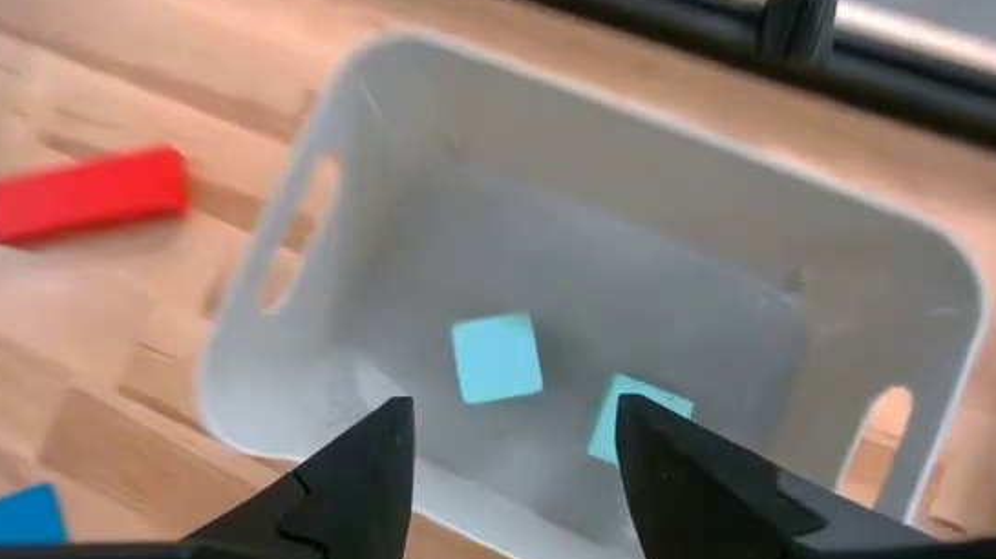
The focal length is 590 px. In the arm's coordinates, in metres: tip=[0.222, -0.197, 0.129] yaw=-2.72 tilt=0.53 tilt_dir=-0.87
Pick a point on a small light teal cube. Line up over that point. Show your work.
Small light teal cube: pixel (498, 360)
Where the gripper would land: (546, 411)
Gap right in the image ≈ -0.016 m
Gap up in the image ≈ 0.018 m
Image right, in the arm's axes = (cos(yaw), sin(yaw)) = (cos(-2.72), sin(-2.72)) = (-0.912, -0.409)
Image up, in the arm's axes = (-sin(yaw), cos(yaw)) = (0.409, -0.912)
Move = gap right × image right + gap up × image up = -0.016 × (-0.912, -0.409) + 0.018 × (0.409, -0.912) = (0.022, -0.010) m
New position = tip + move = (0.222, -0.197) + (0.022, -0.010) = (0.244, -0.207) m
Length of the move = √(0.022² + (-0.010)²) = 0.024 m
Lined up to begin with (within 0.02 m)? 0.024 ≥ 0.02, so no
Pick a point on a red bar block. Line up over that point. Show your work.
Red bar block: pixel (119, 189)
Where the gripper would land: (546, 411)
Gap right in the image ≈ -0.187 m
Gap up in the image ≈ 0.097 m
Image right, in the arm's axes = (cos(yaw), sin(yaw)) = (cos(-2.72), sin(-2.72)) = (-0.912, -0.409)
Image up, in the arm's axes = (-sin(yaw), cos(yaw)) = (0.409, -0.912)
Move = gap right × image right + gap up × image up = -0.187 × (-0.912, -0.409) + 0.097 × (0.409, -0.912) = (0.210, -0.012) m
New position = tip + move = (0.222, -0.197) + (0.210, -0.012) = (0.432, -0.209) m
Length of the move = √(0.210² + (-0.012)²) = 0.210 m
Lined up to begin with (within 0.02 m)? 0.210 ≥ 0.02, so no
